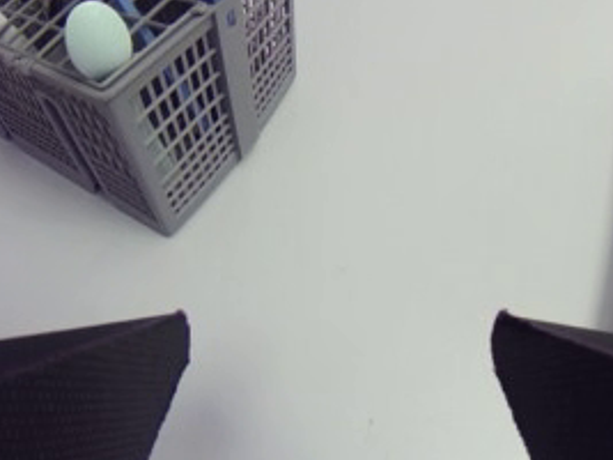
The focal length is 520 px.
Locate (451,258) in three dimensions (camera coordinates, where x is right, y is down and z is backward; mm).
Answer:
(78, 16, -276)

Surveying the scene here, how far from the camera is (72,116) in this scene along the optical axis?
0.733 ft

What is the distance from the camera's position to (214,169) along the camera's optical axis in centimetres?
29.2

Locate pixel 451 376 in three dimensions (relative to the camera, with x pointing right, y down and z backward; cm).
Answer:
(7.0, 7.3, -24.4)

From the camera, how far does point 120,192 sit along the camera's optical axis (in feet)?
0.89

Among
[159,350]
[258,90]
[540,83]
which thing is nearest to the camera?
[159,350]

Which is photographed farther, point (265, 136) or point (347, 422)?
point (265, 136)

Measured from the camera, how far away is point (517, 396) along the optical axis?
89 millimetres

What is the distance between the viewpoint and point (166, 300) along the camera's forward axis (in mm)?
270

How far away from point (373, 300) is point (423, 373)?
46 millimetres

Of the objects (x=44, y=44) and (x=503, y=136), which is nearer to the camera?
(x=44, y=44)

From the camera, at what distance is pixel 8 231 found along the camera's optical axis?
0.29m

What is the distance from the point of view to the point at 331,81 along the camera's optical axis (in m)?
0.34

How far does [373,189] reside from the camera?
11.81 inches

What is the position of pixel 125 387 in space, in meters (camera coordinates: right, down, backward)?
(-0.028, 0.025, -0.075)

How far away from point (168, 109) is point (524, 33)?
0.29 metres

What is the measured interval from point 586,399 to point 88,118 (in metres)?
0.22

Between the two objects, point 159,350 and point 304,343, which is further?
point 304,343

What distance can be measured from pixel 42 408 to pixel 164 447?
0.20 metres

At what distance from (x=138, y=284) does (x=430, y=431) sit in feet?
0.56

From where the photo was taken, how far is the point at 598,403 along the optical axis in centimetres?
6.4

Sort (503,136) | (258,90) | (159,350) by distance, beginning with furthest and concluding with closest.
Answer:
1. (503,136)
2. (258,90)
3. (159,350)

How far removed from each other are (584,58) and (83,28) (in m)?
0.36
